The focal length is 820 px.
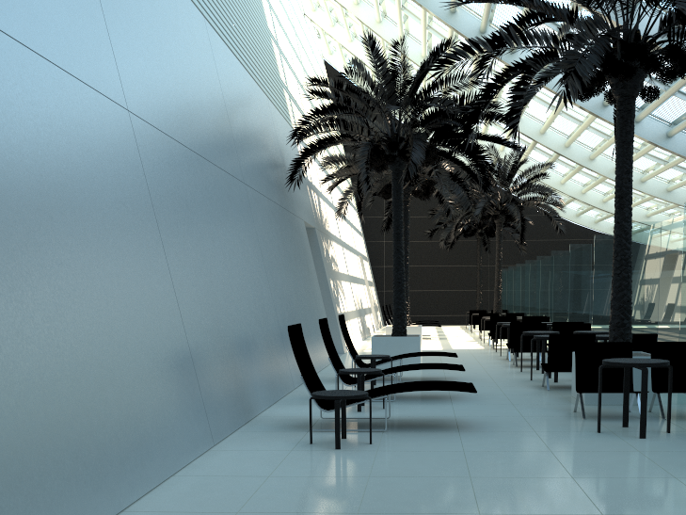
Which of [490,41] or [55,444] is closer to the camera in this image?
[55,444]

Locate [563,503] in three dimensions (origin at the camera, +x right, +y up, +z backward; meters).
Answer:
(1.55, -1.71, -5.51)

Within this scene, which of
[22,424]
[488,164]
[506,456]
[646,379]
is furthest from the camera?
[488,164]

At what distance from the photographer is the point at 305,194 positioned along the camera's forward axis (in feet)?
68.9

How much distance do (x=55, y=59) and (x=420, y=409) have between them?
5.99 meters

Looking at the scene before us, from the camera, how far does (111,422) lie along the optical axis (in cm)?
577

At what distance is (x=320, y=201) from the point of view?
24.3 meters

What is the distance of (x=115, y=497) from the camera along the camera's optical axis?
5.46 metres

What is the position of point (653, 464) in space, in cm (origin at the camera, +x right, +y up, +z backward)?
(268, -176, -676)

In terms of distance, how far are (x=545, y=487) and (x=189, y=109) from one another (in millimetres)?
6845

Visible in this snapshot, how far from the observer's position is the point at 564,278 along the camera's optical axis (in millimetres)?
21898

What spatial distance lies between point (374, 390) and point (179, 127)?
3783 mm

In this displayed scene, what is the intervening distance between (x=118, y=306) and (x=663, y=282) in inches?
378

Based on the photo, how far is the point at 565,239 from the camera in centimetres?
4112

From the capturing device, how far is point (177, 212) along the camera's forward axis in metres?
8.95

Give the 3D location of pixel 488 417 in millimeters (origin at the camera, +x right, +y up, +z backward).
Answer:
(1755, -1908, -9650)

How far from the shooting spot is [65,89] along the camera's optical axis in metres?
6.74

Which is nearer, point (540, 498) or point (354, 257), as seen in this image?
point (540, 498)

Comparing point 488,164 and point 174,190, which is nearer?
point 174,190

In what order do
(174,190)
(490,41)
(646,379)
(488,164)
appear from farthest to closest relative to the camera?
(488,164), (490,41), (174,190), (646,379)

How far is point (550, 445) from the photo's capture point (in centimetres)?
773

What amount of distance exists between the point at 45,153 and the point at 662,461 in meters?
5.50

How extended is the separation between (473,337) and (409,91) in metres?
14.0
